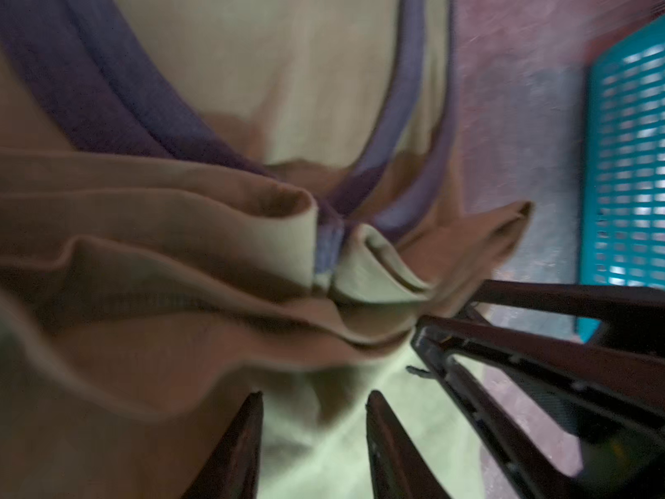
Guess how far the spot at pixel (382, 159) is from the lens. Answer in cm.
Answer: 15.4
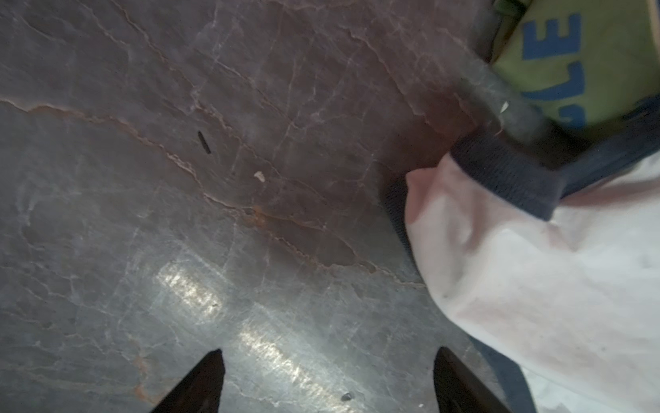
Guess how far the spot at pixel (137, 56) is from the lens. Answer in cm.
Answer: 12.4
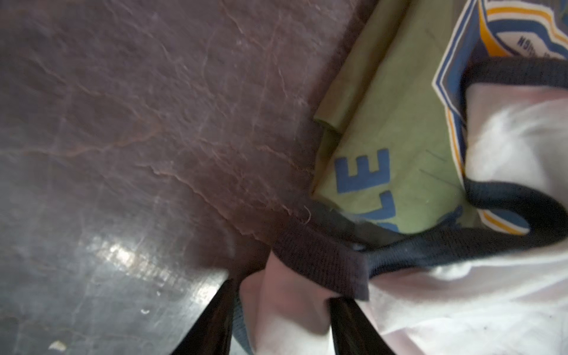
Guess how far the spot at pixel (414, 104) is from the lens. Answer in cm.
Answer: 9.3
